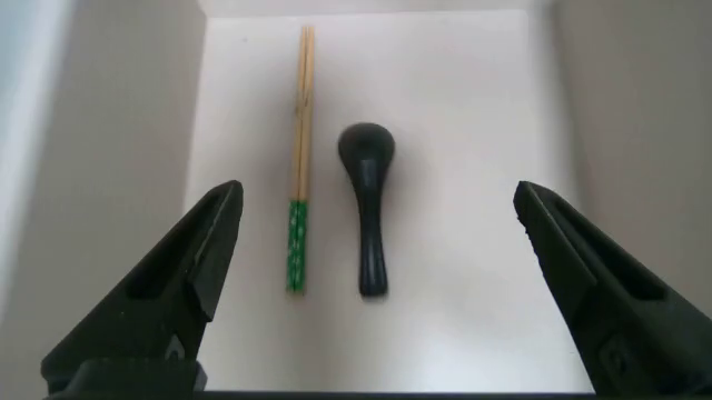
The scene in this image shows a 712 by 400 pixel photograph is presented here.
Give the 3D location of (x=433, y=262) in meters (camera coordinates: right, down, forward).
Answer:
(0.063, 0.050, 0.290)

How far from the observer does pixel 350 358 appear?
0.28m

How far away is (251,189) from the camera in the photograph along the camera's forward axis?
303 mm

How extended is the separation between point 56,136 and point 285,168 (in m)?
0.15

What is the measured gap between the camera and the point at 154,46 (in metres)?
0.26

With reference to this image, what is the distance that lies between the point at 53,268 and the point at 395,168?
0.764 feet

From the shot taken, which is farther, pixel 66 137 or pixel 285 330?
pixel 285 330

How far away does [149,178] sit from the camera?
265mm

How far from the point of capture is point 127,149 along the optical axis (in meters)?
0.24

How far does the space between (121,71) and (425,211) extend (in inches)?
9.37

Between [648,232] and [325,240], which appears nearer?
[648,232]

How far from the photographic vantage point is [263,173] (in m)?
0.30

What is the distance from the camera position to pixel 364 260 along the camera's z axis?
11.06 inches

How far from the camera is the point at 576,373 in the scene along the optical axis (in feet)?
0.87

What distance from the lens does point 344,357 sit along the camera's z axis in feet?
0.90

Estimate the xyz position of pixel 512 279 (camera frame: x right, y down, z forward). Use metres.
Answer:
(0.124, 0.062, 0.284)

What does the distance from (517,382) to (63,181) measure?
1.054 ft

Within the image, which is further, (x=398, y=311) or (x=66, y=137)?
(x=398, y=311)

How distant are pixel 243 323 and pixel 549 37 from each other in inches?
13.29

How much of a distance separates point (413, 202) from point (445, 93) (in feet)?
0.32

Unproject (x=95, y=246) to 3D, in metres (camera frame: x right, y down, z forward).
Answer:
(-0.157, 0.028, 0.219)
